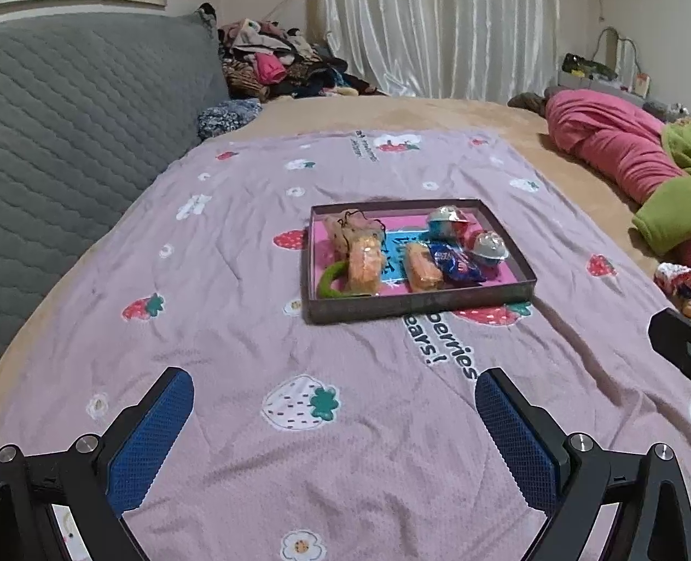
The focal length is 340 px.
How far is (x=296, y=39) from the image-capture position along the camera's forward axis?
176.5 cm

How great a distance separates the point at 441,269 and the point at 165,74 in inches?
44.83

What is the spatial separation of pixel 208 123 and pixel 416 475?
1324 millimetres

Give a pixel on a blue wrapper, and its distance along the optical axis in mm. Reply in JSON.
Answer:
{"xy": [455, 264], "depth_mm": 413}

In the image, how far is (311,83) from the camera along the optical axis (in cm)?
171.4

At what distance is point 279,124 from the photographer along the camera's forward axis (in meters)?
1.153

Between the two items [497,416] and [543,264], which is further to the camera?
[543,264]

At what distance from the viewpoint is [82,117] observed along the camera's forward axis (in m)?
0.533

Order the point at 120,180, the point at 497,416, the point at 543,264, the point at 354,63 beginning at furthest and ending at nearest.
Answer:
the point at 354,63 → the point at 120,180 → the point at 543,264 → the point at 497,416

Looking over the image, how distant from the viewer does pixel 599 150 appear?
0.724 metres

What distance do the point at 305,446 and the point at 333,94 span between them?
6.284 feet

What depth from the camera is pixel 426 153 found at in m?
0.794

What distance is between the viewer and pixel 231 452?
0.263 m

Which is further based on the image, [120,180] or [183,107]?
[183,107]

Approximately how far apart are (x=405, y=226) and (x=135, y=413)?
20.46 inches

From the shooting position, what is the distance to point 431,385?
1.061 ft

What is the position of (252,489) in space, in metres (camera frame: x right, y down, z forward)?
(-0.077, 0.176, 0.237)

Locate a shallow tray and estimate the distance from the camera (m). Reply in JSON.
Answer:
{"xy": [414, 305], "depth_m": 0.406}

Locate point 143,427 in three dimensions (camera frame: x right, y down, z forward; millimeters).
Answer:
(-54, 40, 73)

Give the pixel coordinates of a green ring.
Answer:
(329, 281)

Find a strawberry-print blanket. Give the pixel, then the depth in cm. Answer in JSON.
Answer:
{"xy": [212, 292], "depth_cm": 43.6}
